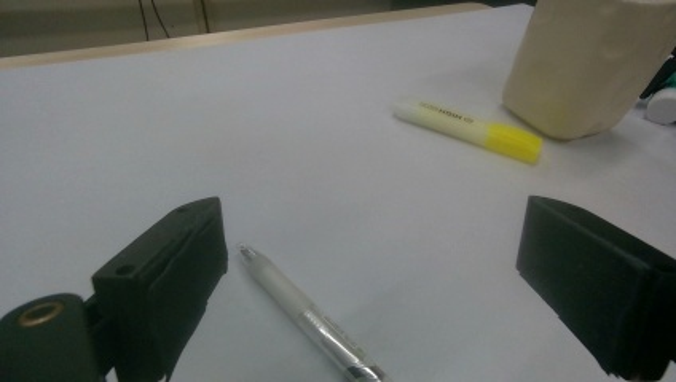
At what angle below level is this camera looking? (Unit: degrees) About 43 degrees
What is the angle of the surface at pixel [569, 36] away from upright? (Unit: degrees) About 0 degrees
